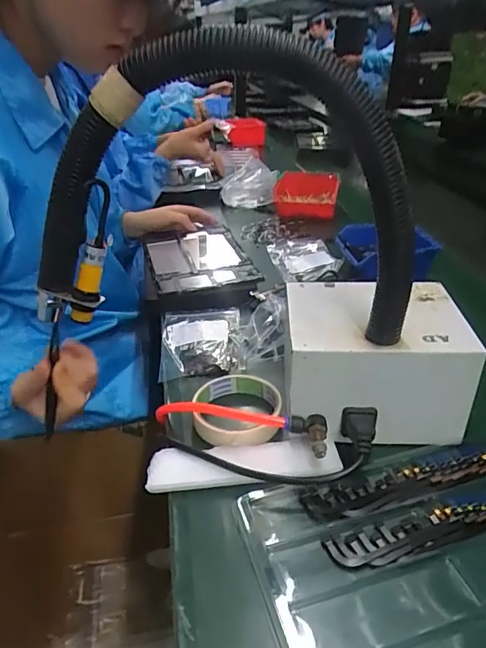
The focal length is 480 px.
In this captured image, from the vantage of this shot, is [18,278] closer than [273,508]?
No

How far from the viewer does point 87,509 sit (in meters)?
0.81

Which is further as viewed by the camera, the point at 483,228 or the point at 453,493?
the point at 483,228

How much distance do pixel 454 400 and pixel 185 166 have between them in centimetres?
92.3

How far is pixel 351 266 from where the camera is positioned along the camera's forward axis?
0.72 meters

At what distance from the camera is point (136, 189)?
3.361 feet

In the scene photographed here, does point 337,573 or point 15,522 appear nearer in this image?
point 337,573

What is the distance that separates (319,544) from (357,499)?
4.9 cm

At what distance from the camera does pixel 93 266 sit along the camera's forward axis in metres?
0.39

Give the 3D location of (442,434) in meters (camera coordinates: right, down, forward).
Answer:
(0.176, 0.097, 0.425)

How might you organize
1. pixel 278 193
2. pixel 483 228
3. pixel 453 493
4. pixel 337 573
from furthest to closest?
1. pixel 483 228
2. pixel 278 193
3. pixel 453 493
4. pixel 337 573

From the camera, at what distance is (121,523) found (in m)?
0.83

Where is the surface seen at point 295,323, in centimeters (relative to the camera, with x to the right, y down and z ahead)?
(4.7, 0.0, 43.4)

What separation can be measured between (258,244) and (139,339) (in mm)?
271

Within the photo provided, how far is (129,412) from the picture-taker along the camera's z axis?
715 mm

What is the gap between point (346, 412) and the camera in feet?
1.38

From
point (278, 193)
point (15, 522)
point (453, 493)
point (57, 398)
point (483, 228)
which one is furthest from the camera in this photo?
point (483, 228)

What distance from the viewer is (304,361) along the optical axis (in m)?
0.40

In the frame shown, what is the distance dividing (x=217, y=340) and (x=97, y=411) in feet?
0.76

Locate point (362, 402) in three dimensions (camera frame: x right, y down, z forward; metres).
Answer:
(0.103, 0.068, 0.419)

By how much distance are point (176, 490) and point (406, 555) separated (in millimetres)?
180

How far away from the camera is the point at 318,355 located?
394 millimetres

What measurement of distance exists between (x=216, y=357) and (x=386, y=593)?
29.7 centimetres
